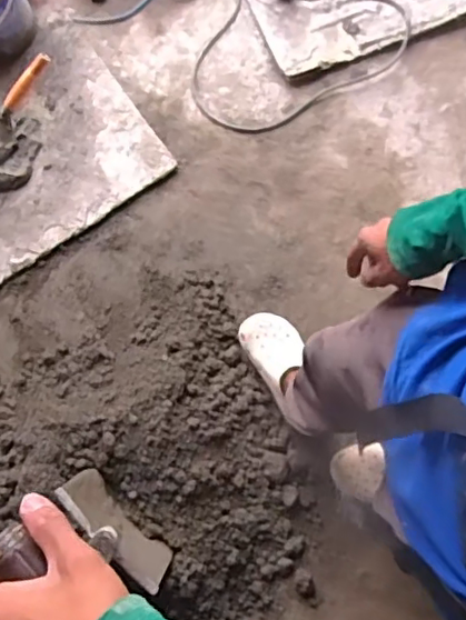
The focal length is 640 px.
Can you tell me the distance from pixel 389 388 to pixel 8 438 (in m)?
0.899

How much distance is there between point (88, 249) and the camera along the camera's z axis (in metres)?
1.378

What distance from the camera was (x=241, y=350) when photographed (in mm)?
1308

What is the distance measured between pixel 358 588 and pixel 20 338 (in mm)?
828

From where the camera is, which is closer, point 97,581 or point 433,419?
point 97,581

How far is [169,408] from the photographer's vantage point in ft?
3.901

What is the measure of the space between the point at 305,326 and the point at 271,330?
8.1 cm

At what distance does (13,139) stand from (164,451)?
76.7cm

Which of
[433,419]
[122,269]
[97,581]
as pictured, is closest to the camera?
[97,581]

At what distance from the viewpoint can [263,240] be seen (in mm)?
1375

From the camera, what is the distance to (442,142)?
1.421 meters

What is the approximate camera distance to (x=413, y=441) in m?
0.539

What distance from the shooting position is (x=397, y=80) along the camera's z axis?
56.96 inches

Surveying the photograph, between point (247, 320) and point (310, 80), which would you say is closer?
point (247, 320)

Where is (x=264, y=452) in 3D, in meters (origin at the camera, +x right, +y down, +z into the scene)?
(0.059, 0.274, 1.259)

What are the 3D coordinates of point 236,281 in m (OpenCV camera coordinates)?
(0.006, -0.062, 1.352)

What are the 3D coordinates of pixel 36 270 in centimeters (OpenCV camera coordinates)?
(-43.0, -8.7, 136.3)

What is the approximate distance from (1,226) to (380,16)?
3.252ft

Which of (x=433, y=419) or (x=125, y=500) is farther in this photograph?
(x=125, y=500)

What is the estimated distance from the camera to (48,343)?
132.5 centimetres

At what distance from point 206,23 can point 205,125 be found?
0.271 metres

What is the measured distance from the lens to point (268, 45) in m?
1.466

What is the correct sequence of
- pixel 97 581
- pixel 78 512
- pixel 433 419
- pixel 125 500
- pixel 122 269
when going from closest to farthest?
pixel 97 581
pixel 433 419
pixel 78 512
pixel 125 500
pixel 122 269
